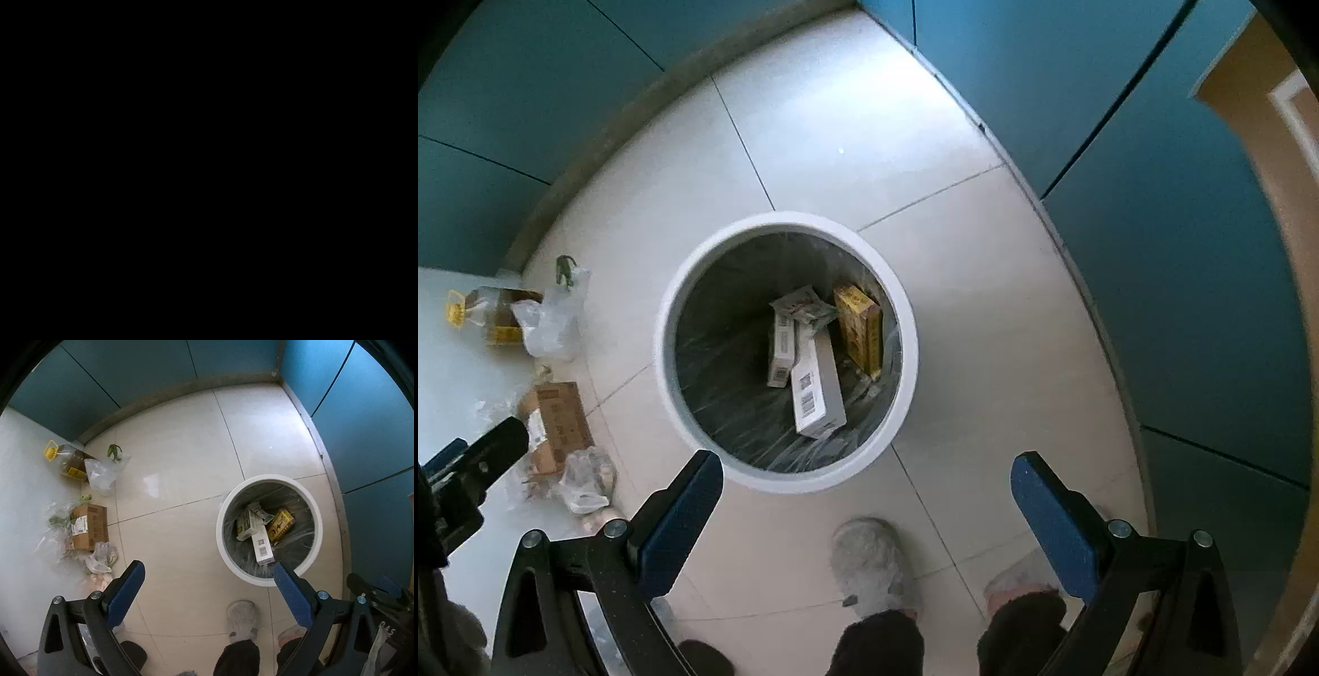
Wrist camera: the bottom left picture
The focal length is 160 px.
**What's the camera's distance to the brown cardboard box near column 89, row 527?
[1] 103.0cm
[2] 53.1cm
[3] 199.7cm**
2

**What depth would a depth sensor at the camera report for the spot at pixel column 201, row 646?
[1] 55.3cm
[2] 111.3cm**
1

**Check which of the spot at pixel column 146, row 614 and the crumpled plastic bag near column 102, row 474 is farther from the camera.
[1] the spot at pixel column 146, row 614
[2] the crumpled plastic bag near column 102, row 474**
1

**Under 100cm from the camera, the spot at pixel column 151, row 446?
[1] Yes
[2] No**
1

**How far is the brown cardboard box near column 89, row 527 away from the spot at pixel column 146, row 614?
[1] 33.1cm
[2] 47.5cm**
2

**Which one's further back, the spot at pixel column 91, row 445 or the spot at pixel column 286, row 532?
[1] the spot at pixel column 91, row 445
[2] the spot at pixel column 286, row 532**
1

